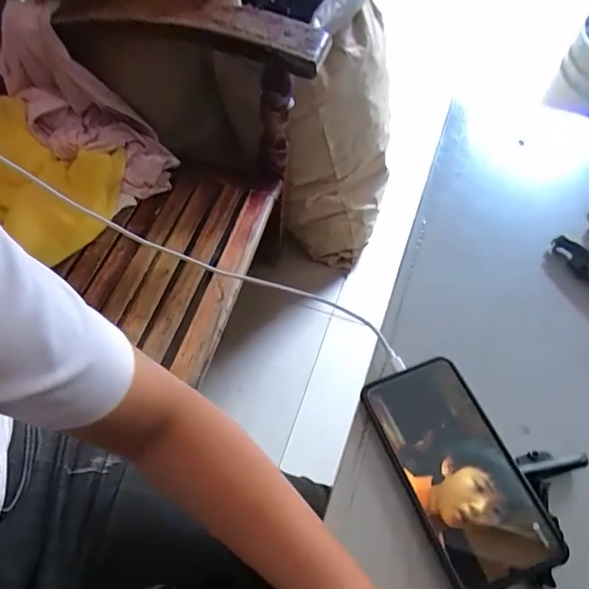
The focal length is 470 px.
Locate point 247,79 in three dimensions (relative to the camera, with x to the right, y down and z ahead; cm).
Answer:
(-8.3, -35.4, 88.4)

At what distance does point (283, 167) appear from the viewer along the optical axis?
0.93m

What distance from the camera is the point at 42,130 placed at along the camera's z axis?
879 millimetres

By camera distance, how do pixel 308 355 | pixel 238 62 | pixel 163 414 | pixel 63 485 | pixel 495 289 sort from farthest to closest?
1. pixel 308 355
2. pixel 238 62
3. pixel 495 289
4. pixel 63 485
5. pixel 163 414

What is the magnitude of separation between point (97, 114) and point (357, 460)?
83.1 cm

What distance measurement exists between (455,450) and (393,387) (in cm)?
6.8

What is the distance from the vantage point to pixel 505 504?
1.053ft

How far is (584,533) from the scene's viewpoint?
35.7cm

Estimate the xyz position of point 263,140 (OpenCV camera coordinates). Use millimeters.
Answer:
(-59, -265, 912)

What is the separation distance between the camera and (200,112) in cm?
110.4

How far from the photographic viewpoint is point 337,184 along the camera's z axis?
106.7cm

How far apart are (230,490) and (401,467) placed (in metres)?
0.14

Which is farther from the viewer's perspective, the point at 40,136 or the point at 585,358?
the point at 40,136

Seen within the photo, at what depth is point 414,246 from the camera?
1.633 feet

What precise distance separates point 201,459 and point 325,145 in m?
0.82

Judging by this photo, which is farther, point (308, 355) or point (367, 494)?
point (308, 355)

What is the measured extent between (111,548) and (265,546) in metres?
0.26

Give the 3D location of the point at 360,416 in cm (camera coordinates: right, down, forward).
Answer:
(5.3, 10.2, 37.6)

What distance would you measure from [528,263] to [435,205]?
0.355 feet

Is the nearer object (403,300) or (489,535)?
(489,535)

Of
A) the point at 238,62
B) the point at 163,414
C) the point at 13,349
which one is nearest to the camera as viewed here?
the point at 13,349

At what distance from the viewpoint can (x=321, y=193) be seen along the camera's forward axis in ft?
3.63

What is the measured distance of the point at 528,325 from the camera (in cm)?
46.2
